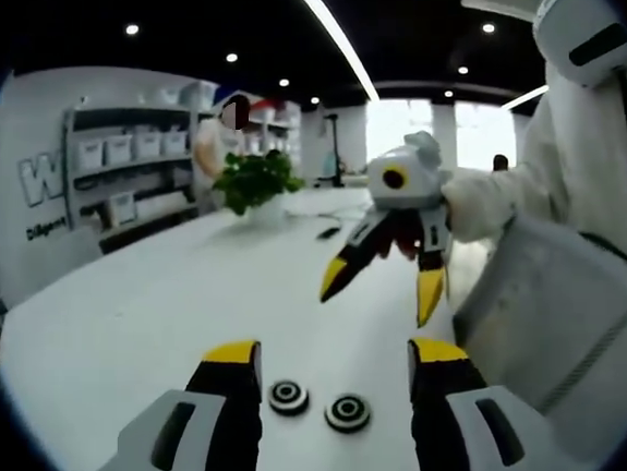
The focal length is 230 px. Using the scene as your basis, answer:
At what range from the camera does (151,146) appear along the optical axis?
1.69 metres

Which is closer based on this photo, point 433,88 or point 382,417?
point 382,417

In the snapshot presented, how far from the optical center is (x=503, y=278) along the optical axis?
9.23 inches

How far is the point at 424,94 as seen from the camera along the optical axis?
4.11 meters

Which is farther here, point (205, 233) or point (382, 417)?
point (205, 233)

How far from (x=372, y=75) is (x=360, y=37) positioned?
1323 millimetres

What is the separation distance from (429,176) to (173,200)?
2709 mm

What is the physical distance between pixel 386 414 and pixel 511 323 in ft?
0.61

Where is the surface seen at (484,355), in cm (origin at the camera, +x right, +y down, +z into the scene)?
(22.0, 16.1, 21.1)

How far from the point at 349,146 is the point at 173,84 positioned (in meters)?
4.02

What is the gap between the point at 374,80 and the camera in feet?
12.33

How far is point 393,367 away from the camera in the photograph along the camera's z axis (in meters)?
0.23

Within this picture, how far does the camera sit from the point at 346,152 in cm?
518.9

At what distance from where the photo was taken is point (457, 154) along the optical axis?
421.8 centimetres

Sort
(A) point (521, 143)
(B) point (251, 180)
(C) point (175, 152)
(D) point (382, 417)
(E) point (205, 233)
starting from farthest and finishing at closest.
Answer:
(A) point (521, 143), (C) point (175, 152), (E) point (205, 233), (B) point (251, 180), (D) point (382, 417)

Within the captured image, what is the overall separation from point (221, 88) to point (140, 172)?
1.88 m

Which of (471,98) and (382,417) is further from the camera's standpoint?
(471,98)

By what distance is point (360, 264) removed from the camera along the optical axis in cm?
23.2

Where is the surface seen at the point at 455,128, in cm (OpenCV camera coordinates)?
(313.0, -242.3, 408.0)

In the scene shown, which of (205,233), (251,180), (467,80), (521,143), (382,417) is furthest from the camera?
(521,143)

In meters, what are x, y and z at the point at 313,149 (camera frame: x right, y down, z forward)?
(-0.020, -1.988, 5.145)

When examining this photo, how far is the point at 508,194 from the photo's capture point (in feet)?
0.81

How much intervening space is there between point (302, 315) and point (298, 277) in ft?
0.45
